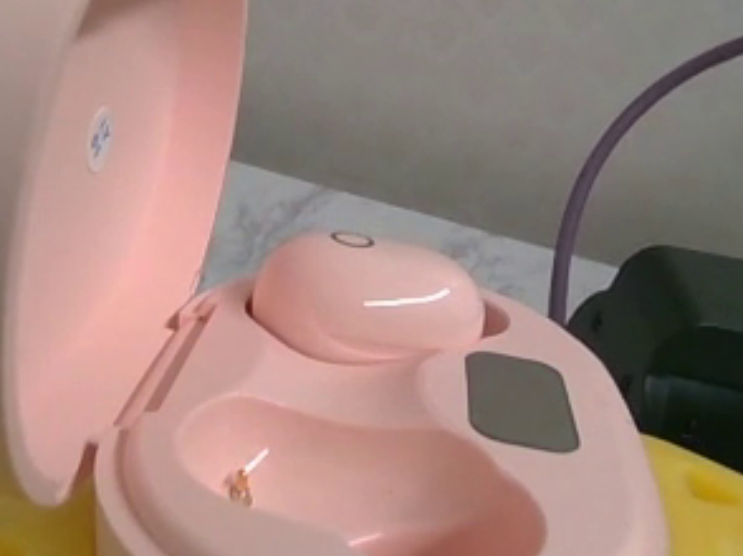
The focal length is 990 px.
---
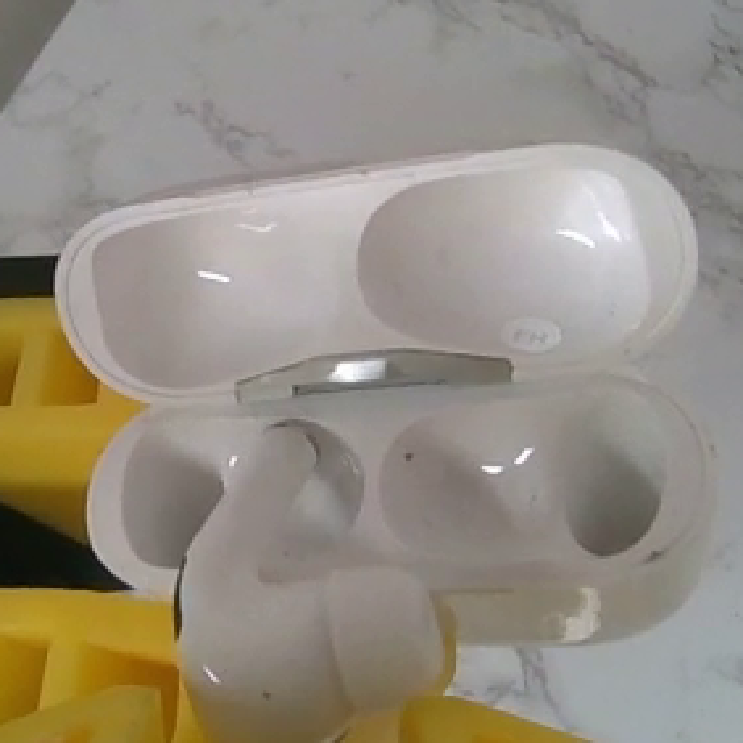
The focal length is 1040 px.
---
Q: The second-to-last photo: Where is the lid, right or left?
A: left
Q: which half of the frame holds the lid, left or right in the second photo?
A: right
